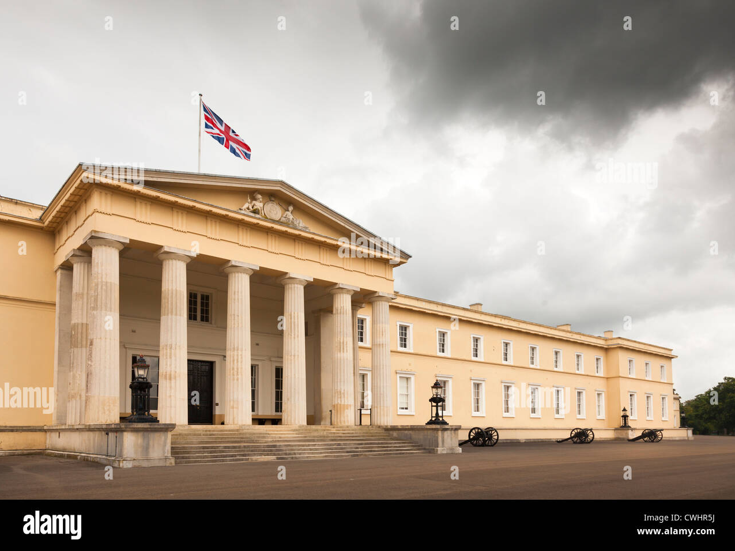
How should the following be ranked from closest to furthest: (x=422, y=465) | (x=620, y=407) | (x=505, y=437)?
(x=422, y=465)
(x=505, y=437)
(x=620, y=407)

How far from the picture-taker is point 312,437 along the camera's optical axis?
24.9 m

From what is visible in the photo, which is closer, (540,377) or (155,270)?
(155,270)

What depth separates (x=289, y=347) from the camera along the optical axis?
88.2ft

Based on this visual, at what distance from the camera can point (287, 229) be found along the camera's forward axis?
27.2 metres

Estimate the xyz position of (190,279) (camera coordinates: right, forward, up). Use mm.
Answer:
(-8409, 30597, -206)

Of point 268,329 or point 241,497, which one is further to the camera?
point 268,329

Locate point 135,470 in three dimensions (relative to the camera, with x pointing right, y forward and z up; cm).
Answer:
(-599, 1665, -505)

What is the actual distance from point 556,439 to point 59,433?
1451 inches

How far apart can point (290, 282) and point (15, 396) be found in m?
11.4

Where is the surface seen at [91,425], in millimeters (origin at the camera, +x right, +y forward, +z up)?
(-8568, 19988, -4642)

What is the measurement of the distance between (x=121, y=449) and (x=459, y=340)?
29.5 meters

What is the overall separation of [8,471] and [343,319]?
1536cm

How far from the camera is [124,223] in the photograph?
2271 centimetres

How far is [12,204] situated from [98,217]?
660cm

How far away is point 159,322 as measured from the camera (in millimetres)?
28943

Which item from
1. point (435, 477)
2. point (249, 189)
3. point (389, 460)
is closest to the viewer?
point (435, 477)

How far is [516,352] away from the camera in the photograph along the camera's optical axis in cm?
4866

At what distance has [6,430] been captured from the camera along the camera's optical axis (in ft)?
77.8

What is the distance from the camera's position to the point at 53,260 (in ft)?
87.5

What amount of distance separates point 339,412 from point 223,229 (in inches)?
370

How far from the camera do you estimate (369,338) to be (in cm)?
3844

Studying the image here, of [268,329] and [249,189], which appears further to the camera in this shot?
[268,329]
